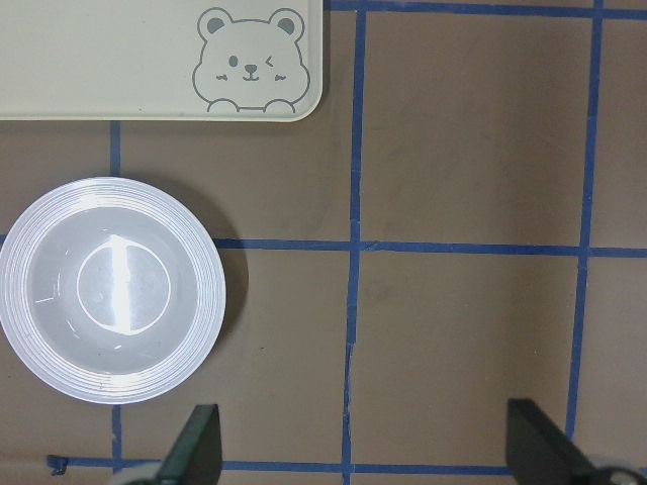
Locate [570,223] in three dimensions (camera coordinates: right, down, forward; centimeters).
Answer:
(25.5, -1.9, 48.9)

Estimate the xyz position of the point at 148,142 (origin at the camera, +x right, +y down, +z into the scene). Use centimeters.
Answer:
(-18.0, -10.1, 47.7)

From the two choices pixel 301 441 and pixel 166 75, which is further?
pixel 301 441

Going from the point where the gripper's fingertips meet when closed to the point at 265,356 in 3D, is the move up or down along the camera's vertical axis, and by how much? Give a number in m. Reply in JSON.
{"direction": "down", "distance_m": 0.063}

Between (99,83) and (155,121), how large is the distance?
66 millimetres

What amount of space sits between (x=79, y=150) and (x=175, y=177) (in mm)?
101

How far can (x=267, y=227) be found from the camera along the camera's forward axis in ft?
1.60

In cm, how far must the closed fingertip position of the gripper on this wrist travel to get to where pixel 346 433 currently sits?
37.7

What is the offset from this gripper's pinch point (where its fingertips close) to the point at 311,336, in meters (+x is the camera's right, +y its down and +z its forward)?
(-0.026, 0.042, 0.337)

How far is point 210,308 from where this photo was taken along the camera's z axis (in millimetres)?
468

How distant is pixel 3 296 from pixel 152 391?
0.17 m

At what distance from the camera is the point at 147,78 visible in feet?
1.54

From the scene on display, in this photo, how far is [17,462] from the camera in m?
0.51

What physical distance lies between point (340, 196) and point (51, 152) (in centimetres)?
29.8

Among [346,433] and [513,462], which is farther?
[346,433]

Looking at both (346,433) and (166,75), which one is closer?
(166,75)

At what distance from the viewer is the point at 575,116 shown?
479mm

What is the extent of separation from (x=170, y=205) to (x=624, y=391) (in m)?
0.51

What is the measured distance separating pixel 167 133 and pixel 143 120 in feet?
0.09

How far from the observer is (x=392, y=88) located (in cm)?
47.5

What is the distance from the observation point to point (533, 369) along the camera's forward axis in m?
0.50

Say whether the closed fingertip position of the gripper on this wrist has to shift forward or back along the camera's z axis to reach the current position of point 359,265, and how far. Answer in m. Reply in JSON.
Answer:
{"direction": "forward", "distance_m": 0.331}

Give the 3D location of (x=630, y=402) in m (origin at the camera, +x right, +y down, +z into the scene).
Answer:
(0.330, 0.174, 0.506)

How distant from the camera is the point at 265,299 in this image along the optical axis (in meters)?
0.49

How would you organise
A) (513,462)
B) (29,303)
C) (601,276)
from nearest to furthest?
(513,462) < (29,303) < (601,276)

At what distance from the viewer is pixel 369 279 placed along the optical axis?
492 millimetres

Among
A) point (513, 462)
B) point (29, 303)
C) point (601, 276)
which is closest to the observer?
point (513, 462)
